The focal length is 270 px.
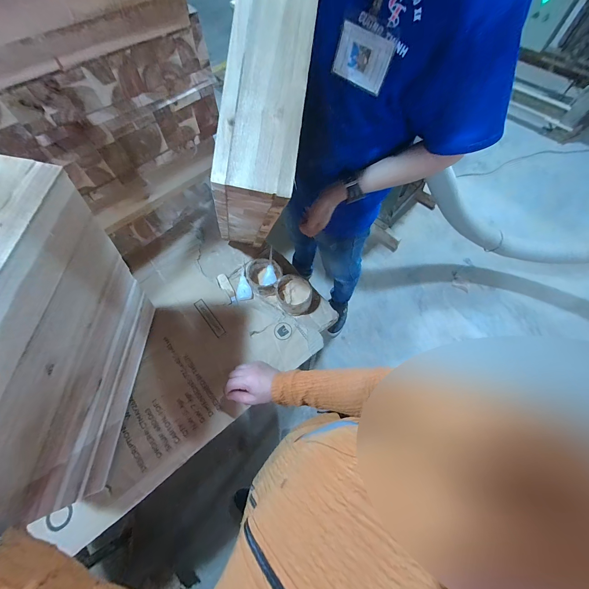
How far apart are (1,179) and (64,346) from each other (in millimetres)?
189

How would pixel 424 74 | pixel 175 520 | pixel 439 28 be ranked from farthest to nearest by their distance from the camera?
pixel 175 520 > pixel 424 74 > pixel 439 28

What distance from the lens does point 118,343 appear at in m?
0.47

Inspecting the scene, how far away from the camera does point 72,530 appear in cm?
47.0

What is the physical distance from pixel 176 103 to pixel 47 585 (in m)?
0.69

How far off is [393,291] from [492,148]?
1.29 metres

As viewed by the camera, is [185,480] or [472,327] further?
[472,327]

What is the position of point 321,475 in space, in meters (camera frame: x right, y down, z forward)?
(0.025, 0.167, 0.252)

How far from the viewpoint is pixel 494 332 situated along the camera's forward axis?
1499mm

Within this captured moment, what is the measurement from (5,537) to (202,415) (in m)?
0.32

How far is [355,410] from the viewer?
434 mm

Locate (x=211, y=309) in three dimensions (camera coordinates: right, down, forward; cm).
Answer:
(-19.6, 3.6, 64.6)

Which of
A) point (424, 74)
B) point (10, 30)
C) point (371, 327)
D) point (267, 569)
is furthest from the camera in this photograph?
point (371, 327)

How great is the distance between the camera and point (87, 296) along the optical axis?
367mm

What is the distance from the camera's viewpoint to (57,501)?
359mm

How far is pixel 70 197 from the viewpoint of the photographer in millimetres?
310

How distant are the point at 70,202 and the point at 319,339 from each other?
1.559 ft

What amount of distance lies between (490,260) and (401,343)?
0.76 metres

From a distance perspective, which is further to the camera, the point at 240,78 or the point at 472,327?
the point at 472,327

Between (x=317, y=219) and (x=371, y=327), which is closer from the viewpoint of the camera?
(x=317, y=219)

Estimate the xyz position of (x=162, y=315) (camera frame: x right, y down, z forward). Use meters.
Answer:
(-0.312, 0.049, 0.644)

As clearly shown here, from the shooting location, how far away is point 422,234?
1.78 m

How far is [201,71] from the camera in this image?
1.750 feet
